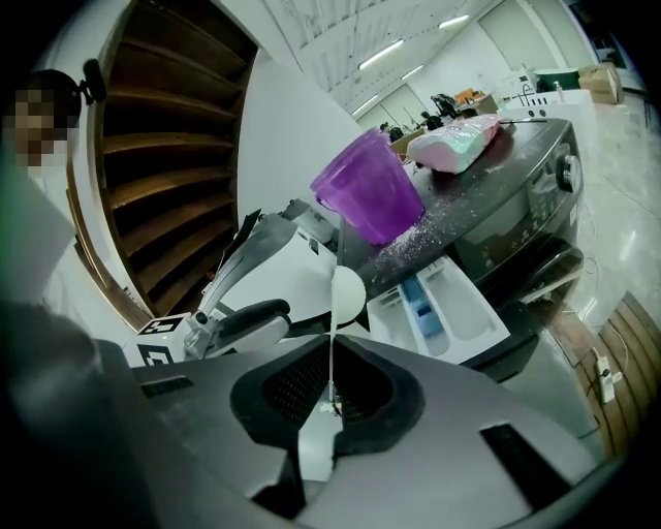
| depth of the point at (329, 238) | 1211 millimeters. |
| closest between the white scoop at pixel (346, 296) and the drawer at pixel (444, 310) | The white scoop. |
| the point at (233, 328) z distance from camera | 181 millimeters. |
